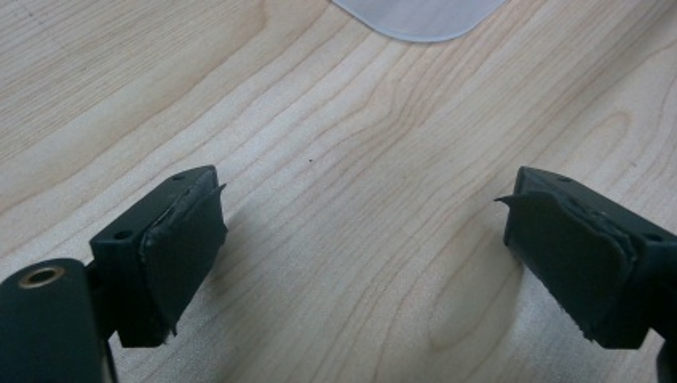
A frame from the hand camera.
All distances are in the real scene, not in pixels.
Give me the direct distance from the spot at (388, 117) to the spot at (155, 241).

About 8.2 centimeters

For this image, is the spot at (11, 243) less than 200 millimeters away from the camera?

Yes

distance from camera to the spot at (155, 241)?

About 6.3 centimeters

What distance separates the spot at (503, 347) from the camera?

About 8.9 centimeters

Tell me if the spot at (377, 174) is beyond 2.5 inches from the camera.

Yes

